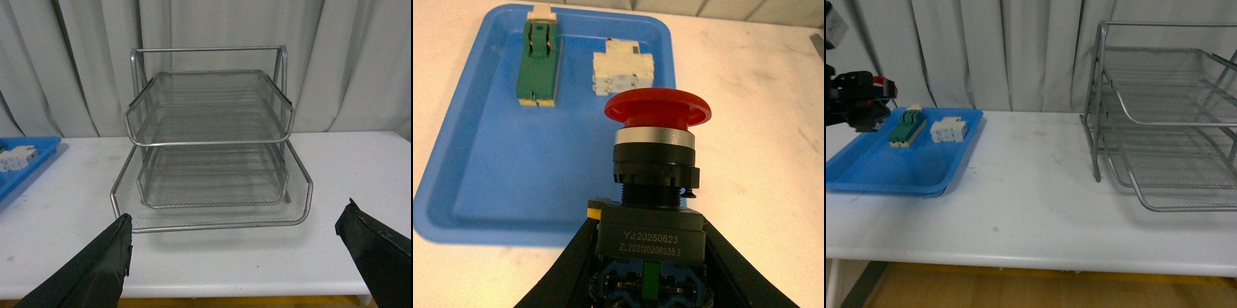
jaw tip to the rack at <211, 140> distance: 29.1 cm
